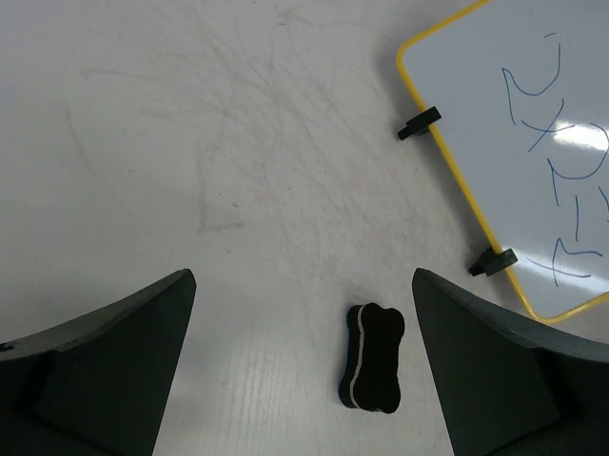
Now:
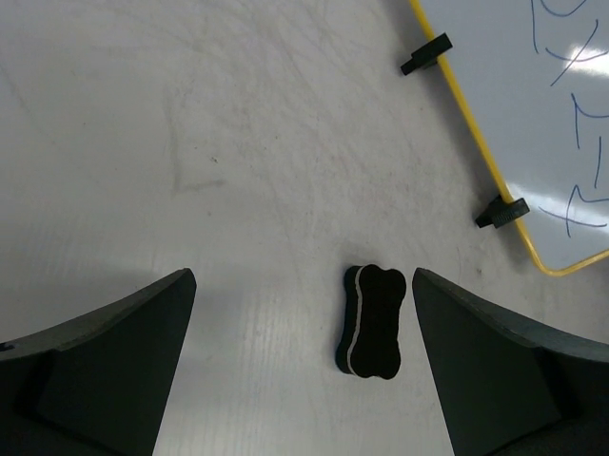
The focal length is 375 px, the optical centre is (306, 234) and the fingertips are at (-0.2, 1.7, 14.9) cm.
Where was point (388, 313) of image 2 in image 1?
[388, 350]
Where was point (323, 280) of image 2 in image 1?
[327, 317]
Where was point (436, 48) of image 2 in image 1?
[427, 119]
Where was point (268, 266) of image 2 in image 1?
[279, 301]
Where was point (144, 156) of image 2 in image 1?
[176, 199]
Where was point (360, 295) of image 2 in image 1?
[362, 332]
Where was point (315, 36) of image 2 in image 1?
[324, 107]
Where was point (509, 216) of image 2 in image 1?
[499, 265]
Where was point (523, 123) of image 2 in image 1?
[507, 183]
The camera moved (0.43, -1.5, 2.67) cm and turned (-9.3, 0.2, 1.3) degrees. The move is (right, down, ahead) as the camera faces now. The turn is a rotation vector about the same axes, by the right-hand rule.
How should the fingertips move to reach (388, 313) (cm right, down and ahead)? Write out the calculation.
Same point in image 1: (388, 350)
Lens distortion: small
With the camera's turn undone = (388, 350) rotated by (9.3, -0.2, -1.3) degrees = (386, 284)
Disparity in y = 284 - 313 = -29 px
Pixels from centre = 284 - 234 = 50 px
Depth = (focal length * move down - pixels from centre * move ahead) / disparity = (375 * (-1.5) - 50 * 2.67) / (-29) = (-562.5 - 133.5) / (-29) = -696 / (-29) = 24.0 cm
Right of the camera = (x - centre x) * depth / focal length = (388 - 306) * 24.0 / 375 = 5.2 cm
Down from the camera = (y - centre y) * depth / focal length = (313 - 234) * 24.0 / 375 = 5.1 cm
Offset = (right, down, depth) - fingertips = (5.2, 5.1, 24.0) - (-0.2, 1.7, 14.9) = (5.4, 3.4, 9.1) cm
Is that point where the fingertips would close? no
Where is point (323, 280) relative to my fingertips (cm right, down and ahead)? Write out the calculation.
Same point in image 1: (327, 317)
Lens distortion: small
With the camera's turn undone = (327, 317) rotated by (9.3, -0.2, -1.3) degrees = (326, 254)
Disparity in y = 254 - 280 = -26 px
Pixels from centre = 254 - 234 = 20 px
Depth = (focal length * move down - pixels from centre * move ahead) / disparity = (375 * (-1.5) - 20 * 2.67) / (-26) = (-562.5 - 53.4) / (-26) = -615.9 / (-26) = 23.7 cm
Right of the camera = (x - centre x) * depth / focal length = (323 - 306) * 23.7 / 375 = 1.1 cm
Down from the camera = (y - centre y) * depth / focal length = (280 - 234) * 23.7 / 375 = 2.9 cm
Offset = (right, down, depth) - fingertips = (1.1, 2.9, 23.7) - (-0.2, 1.7, 14.9) = (1.3, 1.2, 8.8) cm
Is that point where the fingertips would close? no
